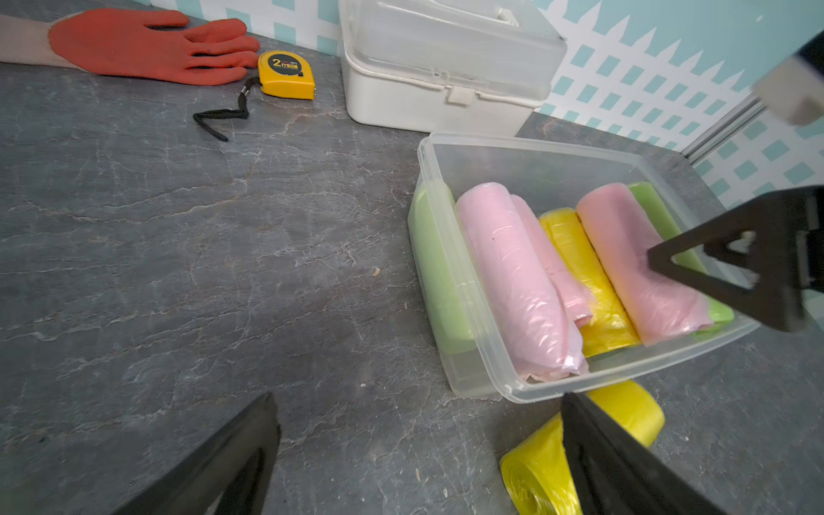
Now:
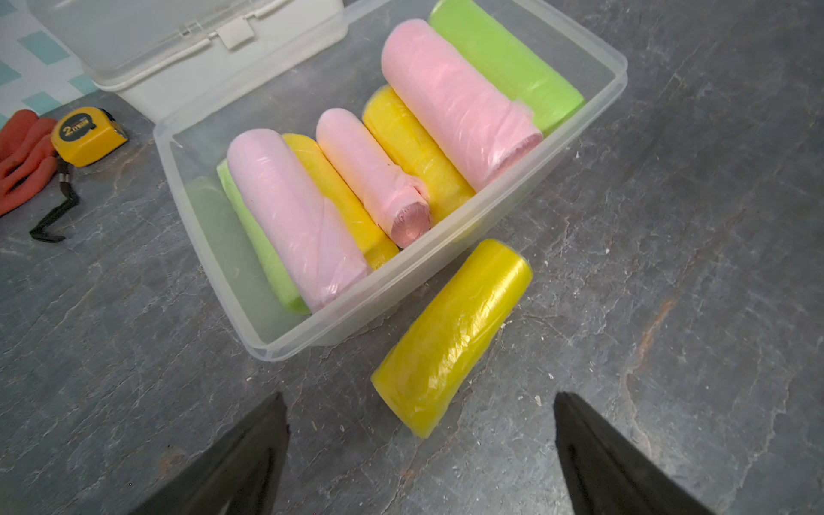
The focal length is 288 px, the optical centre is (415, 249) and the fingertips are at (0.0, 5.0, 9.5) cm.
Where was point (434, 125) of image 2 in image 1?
[623, 270]
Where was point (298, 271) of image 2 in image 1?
[533, 326]
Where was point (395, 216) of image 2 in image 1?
[575, 317]
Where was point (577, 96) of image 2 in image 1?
[730, 314]
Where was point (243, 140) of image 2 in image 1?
[494, 186]
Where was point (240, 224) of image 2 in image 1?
[419, 236]
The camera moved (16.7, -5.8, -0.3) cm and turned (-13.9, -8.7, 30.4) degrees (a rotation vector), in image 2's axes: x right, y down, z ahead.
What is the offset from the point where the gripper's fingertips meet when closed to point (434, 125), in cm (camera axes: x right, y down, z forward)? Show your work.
Match in image 1: (623, 270)
Lens distortion: small
With the camera's turn undone = (623, 270) rotated by (13.9, 8.7, -30.4) degrees = (671, 56)
Shift in x = 671 - 434 = 237 px
Pixels from centre = 671 - 415 = 256 px
Depth = (focal length * move right - pixels from centre * move ahead) / shift = (288 * 16.7 - 256 * (-0.3)) / 237 = (4809.6 - (-76.8)) / 237 = 4886.4 / 237 = 20.6 cm
Right of the camera ~ 1.3 cm
Down from the camera ~ -8.3 cm
Offset = (right, down, depth) - fingertips = (1.3, -8.3, 20.6) - (0.0, 5.0, 9.5) = (1.3, -13.3, 11.1) cm
Would the fingertips close on that exact spot? no
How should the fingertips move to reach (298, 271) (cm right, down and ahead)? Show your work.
Match in image 1: (533, 326)
Lens distortion: small
With the camera's turn undone = (533, 326) rotated by (13.9, 8.7, -30.4) degrees = (591, 174)
Shift in x = 591 - 298 = 293 px
Pixels from centre = 591 - 415 = 176 px
Depth = (focal length * move right - pixels from centre * move ahead) / shift = (288 * 16.7 - 176 * (-0.3)) / 293 = (4809.6 - (-52.8)) / 293 = 4862.4 / 293 = 16.6 cm
Right of the camera = (x - centre x) * depth / focal length = (298 - 415) * 16.6 / 288 = -6.7 cm
Down from the camera = (y - centre y) * depth / focal length = (271 - 249) * 16.6 / 288 = 1.3 cm
Offset = (right, down, depth) - fingertips = (-6.7, 1.3, 16.6) - (0.0, 5.0, 9.5) = (-6.7, -3.7, 7.1) cm
Would the fingertips close on that exact spot? no
